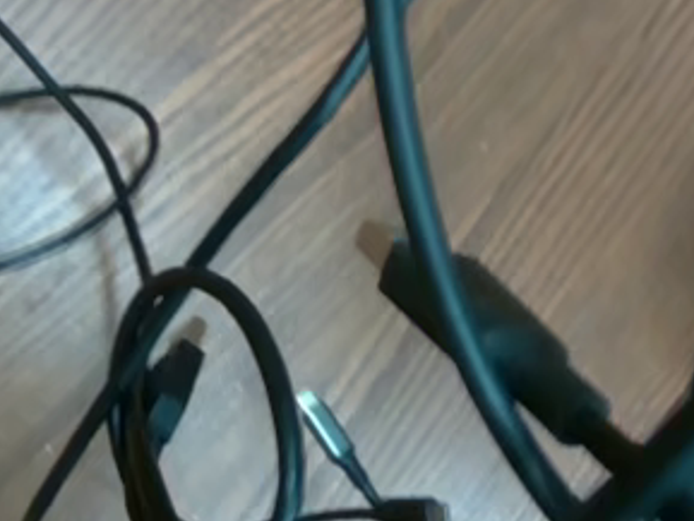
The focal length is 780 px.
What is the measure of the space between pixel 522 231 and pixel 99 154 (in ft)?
0.792

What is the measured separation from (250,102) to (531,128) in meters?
0.171

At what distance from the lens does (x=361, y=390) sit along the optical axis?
420 millimetres

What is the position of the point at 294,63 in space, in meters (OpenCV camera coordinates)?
(-0.029, -0.104, 0.422)

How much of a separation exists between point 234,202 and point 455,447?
184 mm

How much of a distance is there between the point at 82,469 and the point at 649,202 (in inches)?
14.59

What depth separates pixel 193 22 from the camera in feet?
1.325

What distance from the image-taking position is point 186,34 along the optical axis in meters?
0.402

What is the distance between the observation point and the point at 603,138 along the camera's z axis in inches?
19.43

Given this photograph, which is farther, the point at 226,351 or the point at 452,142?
the point at 452,142

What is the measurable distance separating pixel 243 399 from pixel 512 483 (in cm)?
16.9

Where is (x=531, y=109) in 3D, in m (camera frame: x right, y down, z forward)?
(0.108, -0.088, 0.476)

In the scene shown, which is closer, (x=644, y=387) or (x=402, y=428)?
(x=402, y=428)

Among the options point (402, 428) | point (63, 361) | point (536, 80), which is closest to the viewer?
point (63, 361)

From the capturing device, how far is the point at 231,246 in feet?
1.315

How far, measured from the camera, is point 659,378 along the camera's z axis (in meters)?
0.495

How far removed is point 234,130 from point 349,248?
87mm

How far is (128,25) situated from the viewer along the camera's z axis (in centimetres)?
39.2

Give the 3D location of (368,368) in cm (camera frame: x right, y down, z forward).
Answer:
(1.1, 5.9, 42.3)

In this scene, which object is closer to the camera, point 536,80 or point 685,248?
point 536,80

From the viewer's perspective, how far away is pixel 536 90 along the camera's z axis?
1.567 feet

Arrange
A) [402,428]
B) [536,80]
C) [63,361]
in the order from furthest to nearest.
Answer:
[536,80] > [402,428] > [63,361]

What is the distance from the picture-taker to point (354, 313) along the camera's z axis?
1.387 ft
